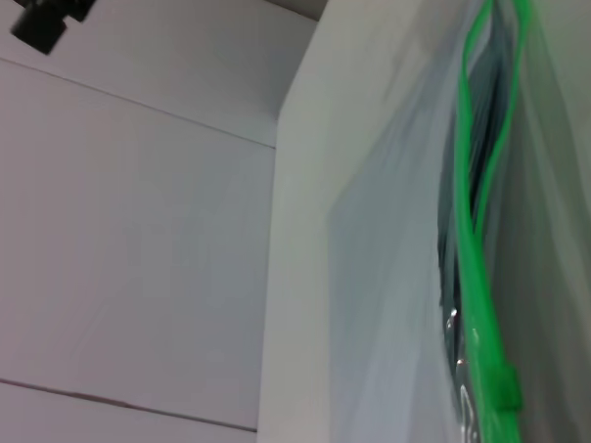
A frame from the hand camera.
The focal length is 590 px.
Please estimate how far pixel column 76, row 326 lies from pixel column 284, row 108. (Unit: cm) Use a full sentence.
Measured in 3D, the distance from pixel column 76, row 326 to pixel column 284, row 108 is 41.5 centimeters.
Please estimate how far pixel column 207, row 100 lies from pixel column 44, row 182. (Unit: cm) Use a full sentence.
Measured in 3D, the distance from pixel column 207, row 100 to pixel column 44, row 182 is 24.2 centimeters.
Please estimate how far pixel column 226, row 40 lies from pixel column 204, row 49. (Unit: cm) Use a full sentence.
Measured in 3D, the distance from pixel column 226, row 40 to pixel column 204, row 49 is 4.4 centimeters.
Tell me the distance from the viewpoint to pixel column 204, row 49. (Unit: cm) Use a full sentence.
Looking through the camera, pixel column 204, row 49 is about 82.3 centimeters away.
